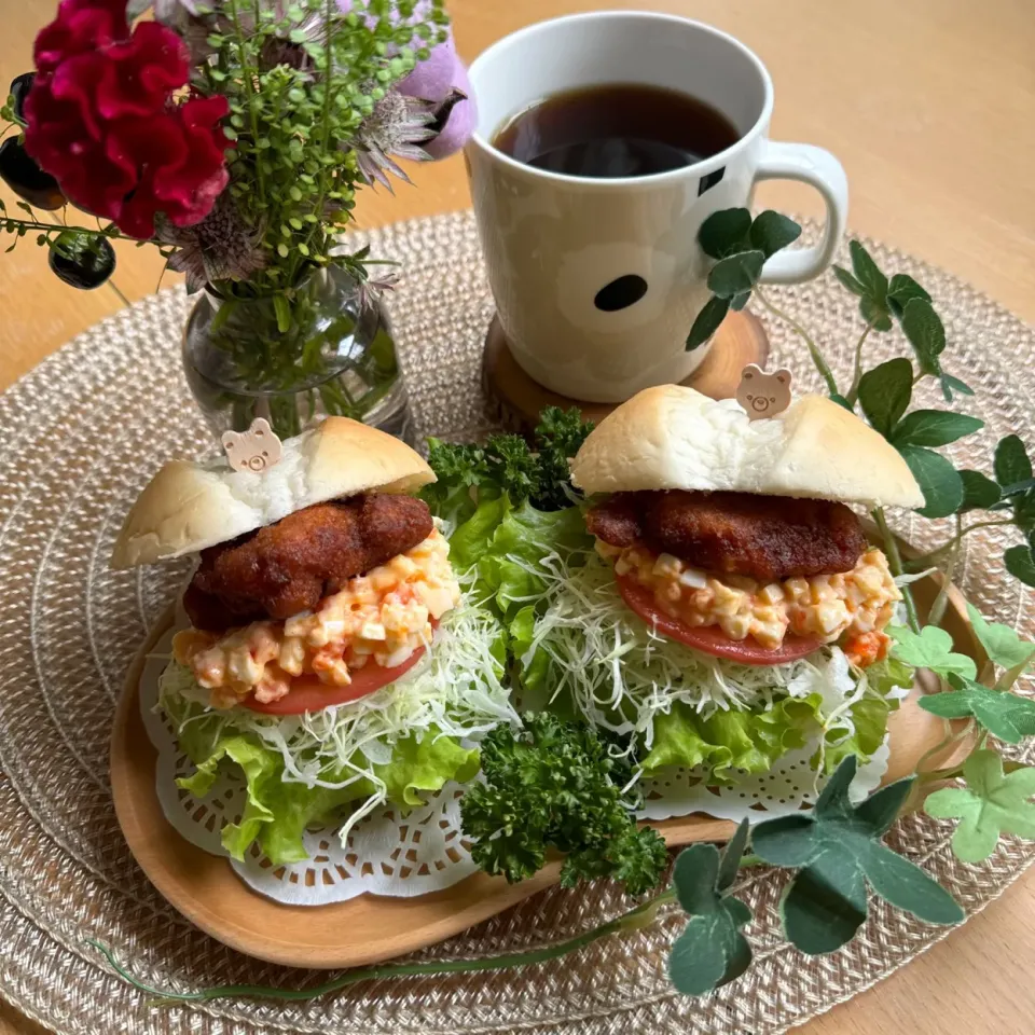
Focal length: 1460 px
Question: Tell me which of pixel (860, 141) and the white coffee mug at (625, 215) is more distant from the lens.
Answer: pixel (860, 141)

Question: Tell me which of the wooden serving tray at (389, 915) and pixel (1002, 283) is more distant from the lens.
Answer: pixel (1002, 283)

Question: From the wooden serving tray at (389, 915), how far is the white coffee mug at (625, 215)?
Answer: about 7.9 inches

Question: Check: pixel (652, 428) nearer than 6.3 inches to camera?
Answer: no

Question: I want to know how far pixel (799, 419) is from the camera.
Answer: about 15.3 inches

